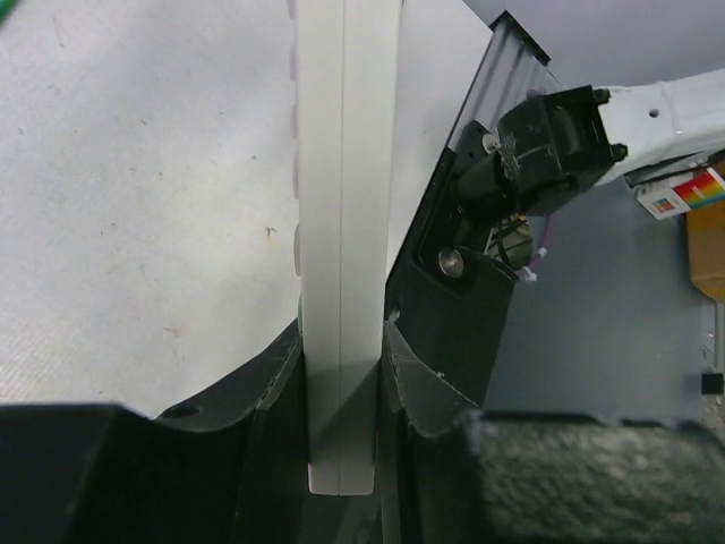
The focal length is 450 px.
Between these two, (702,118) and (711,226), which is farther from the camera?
(711,226)

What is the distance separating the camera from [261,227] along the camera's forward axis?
0.34 m

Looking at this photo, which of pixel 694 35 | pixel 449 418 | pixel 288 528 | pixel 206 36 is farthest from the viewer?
pixel 694 35

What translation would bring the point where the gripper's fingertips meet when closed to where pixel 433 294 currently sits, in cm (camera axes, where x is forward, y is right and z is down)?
(26.1, 7.2, -0.1)

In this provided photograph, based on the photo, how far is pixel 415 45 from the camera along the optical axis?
0.48m

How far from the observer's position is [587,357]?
504mm

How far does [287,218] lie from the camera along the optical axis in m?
0.35

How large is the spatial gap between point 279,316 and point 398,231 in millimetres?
141

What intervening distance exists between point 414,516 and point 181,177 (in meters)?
0.31

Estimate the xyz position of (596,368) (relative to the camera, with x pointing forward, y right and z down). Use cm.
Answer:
(50.8, 27.1, 10.5)

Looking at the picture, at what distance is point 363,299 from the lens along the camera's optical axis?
0.10 metres

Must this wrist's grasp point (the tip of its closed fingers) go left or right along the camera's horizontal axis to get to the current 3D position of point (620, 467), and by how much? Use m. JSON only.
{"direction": "right", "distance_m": 0.023}

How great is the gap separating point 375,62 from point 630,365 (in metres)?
0.59

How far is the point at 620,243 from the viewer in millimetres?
602

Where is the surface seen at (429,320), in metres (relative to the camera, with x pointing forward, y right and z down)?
(0.400, 0.062, 0.039)

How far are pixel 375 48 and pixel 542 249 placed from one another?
458 mm

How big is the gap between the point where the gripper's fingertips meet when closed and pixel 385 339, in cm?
3.2

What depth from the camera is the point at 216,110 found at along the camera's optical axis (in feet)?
1.13

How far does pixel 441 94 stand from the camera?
484mm

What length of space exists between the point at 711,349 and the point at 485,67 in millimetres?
539

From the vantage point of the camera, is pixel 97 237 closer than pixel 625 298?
Yes

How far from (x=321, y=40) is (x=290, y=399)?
7.4cm

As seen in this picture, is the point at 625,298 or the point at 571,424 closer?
the point at 571,424

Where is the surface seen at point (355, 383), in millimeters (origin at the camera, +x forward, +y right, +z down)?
(112, -1, 27)

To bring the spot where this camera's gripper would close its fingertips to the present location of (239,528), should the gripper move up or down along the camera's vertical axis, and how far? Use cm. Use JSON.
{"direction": "down", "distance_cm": 2.2}

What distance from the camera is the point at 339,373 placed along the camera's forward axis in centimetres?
11.1

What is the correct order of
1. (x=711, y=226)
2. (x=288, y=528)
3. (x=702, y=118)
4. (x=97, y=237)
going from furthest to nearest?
(x=711, y=226) > (x=702, y=118) > (x=97, y=237) > (x=288, y=528)
